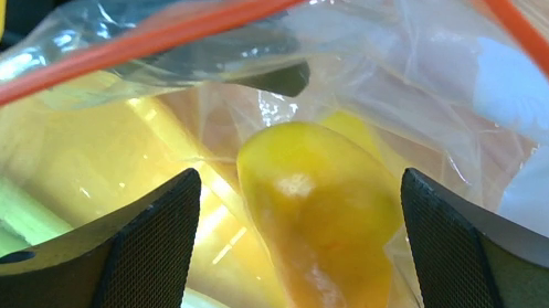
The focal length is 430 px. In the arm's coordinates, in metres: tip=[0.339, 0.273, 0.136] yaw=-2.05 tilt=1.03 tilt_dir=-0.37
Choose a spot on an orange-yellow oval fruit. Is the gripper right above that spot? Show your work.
Orange-yellow oval fruit: pixel (323, 202)
Where the gripper would land: (302, 182)
Error right in the picture ≈ 0.007 m
Error up in the picture ≈ -0.007 m
Picture right, in the arm's axes = (cos(yaw), sin(yaw)) = (cos(-2.05), sin(-2.05)) = (-0.461, -0.887)
Picture up, in the arm's axes = (-sin(yaw), cos(yaw)) = (0.887, -0.461)
Move = error right * picture right + error up * picture up = 0.007 * (-0.461, -0.887) + (-0.007) * (0.887, -0.461) = (-0.009, -0.003) m
Target = tip + move = (0.339, 0.273) + (-0.009, -0.003) = (0.330, 0.270) m
Distance to move = sqrt((-0.009)^2 + (-0.003)^2) = 0.009 m
Lined up (within 0.02 m)? 0.009 < 0.02, so yes
